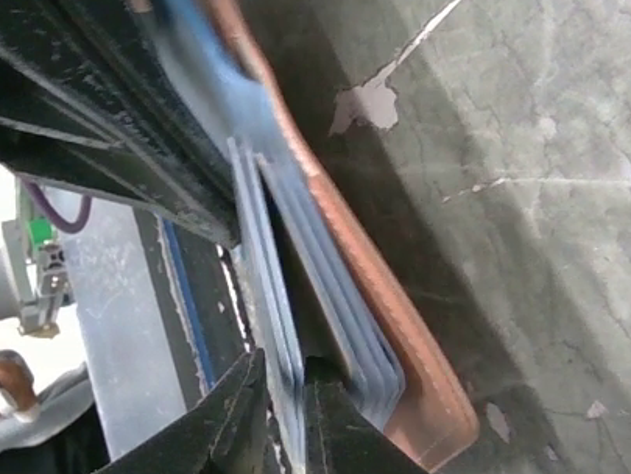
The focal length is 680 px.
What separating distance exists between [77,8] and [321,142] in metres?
0.072

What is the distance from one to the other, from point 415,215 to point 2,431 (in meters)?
1.046

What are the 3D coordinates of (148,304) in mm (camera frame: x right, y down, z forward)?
(-102, 42, 410)

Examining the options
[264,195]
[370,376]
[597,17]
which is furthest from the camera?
[264,195]

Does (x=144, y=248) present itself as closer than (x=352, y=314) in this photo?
No

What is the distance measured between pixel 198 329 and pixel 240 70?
0.188 m

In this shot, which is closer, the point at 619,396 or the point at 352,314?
the point at 619,396

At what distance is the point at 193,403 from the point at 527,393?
0.822ft

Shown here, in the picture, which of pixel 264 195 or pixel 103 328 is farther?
pixel 103 328

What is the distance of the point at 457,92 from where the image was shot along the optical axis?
0.142 metres

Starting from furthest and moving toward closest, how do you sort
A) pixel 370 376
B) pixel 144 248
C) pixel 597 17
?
1. pixel 144 248
2. pixel 370 376
3. pixel 597 17

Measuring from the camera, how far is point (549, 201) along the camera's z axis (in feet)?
0.410

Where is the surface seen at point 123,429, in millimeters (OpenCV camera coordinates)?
(-177, 178, 610)

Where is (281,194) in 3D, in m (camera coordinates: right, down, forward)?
(-0.008, -0.009, 0.153)

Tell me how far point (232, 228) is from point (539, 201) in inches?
3.26

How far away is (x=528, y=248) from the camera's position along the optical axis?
0.430 ft

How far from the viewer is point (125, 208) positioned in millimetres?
420

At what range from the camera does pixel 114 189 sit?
197mm

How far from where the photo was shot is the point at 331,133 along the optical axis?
7.49 inches

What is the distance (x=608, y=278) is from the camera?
11.6 cm

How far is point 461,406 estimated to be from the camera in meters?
0.138

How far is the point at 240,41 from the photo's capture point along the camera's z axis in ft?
0.575

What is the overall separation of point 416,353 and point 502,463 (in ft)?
0.116
